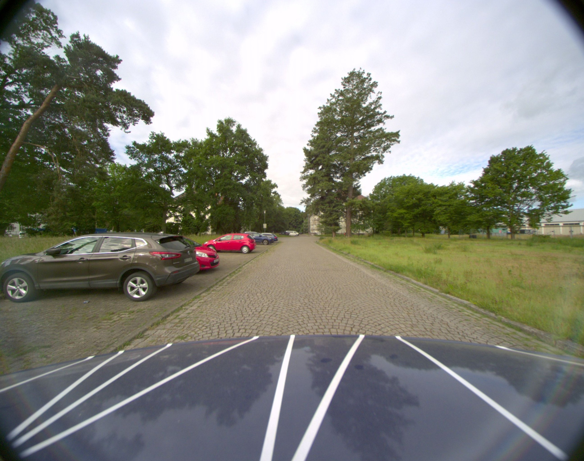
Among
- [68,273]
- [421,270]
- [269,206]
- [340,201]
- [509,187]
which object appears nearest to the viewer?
[68,273]

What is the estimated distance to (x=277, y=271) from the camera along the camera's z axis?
8.47 metres

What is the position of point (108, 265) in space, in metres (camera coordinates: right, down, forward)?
(-4.12, 0.73, 4.58)

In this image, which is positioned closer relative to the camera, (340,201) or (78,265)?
(78,265)

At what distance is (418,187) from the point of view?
4002 centimetres

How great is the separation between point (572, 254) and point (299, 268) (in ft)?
58.2

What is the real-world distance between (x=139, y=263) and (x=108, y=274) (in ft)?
2.22

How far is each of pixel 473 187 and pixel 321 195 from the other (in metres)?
22.2

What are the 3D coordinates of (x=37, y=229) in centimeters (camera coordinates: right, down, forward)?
(-4731, -53, 3803)

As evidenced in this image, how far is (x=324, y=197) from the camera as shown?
1526 inches

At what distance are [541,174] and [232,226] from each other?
60.7 meters

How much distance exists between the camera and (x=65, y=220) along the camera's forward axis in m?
19.6

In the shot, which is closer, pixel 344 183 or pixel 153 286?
pixel 153 286

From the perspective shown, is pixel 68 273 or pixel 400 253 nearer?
pixel 68 273

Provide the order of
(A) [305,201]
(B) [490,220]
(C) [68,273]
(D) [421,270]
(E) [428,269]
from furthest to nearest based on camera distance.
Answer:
1. (A) [305,201]
2. (B) [490,220]
3. (E) [428,269]
4. (D) [421,270]
5. (C) [68,273]

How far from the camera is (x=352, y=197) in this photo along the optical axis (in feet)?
119

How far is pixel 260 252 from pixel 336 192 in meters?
24.5

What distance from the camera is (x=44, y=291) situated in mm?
4514

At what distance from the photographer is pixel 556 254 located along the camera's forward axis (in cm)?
1272

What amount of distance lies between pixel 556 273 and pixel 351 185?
1056 inches

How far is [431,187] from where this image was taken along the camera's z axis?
38.8 metres

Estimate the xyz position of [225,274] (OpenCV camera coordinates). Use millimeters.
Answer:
(-2711, 1680, 8229)

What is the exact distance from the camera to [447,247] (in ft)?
60.2
